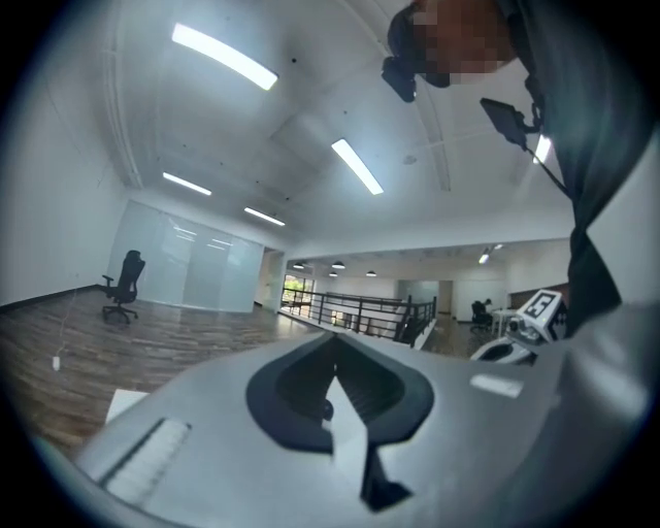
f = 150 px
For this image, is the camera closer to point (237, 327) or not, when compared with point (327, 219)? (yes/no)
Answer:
Yes.
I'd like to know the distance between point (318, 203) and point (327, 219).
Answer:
Around 2.0 ft.
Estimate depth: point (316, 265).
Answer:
Around 19.1 ft.
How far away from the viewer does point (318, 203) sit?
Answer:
Around 13.8 ft.
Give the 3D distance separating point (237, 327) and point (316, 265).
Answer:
Around 11.6 ft.
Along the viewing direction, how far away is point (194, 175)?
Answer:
Around 9.8 ft.
